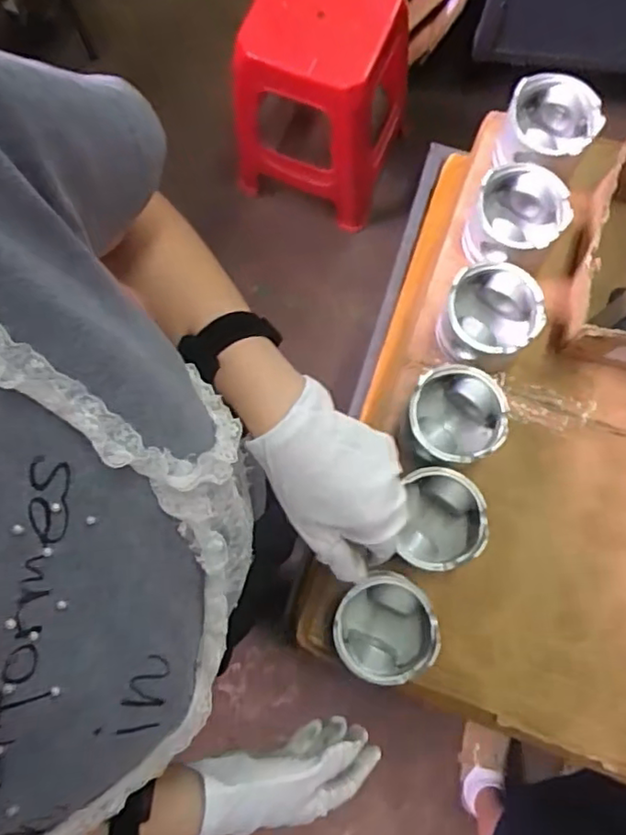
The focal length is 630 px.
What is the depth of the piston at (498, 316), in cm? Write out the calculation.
Endpoints: (438, 320), (546, 320)
Real span ≈ 11.0 cm
Span in pixels = 546 − 438 = 108 px
Distance from the camera = focal length × real span ÷ span in pixels = 630 × 11.0 ÷ 108 = 64.2 cm
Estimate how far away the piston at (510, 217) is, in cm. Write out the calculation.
Endpoints: (467, 218), (572, 217)
Real span ≈ 11.1 cm
Span in pixels = √((572 − 467)² + (218 − 217)²) = 105 px
Distance from the camera = focal length × real span ÷ span in pixels = 630 × 11.1 ÷ 105 = 66.6 cm
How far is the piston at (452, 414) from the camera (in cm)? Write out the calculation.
Endpoints: (406, 415), (509, 415)
Real span ≈ 10.0 cm
Span in pixels = 509 − 406 = 103 px
Distance from the camera = focal length × real span ÷ span in pixels = 630 × 10.0 ÷ 103 = 61.2 cm
